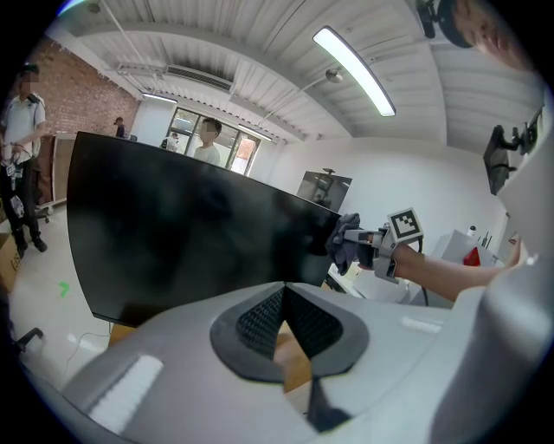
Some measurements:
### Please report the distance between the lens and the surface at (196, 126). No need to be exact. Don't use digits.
Thirteen feet

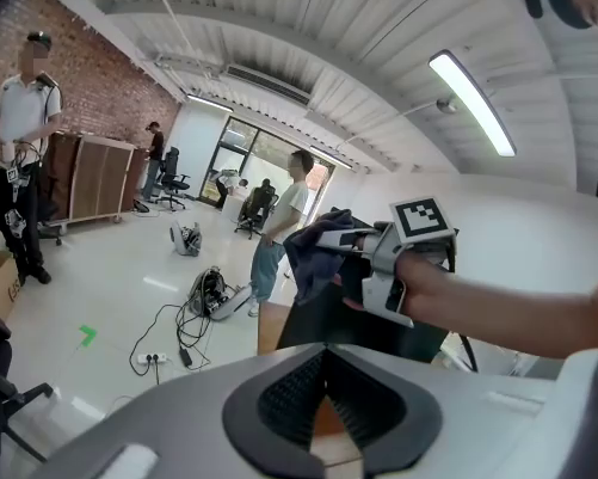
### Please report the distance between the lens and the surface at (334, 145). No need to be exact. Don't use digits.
Sixteen feet

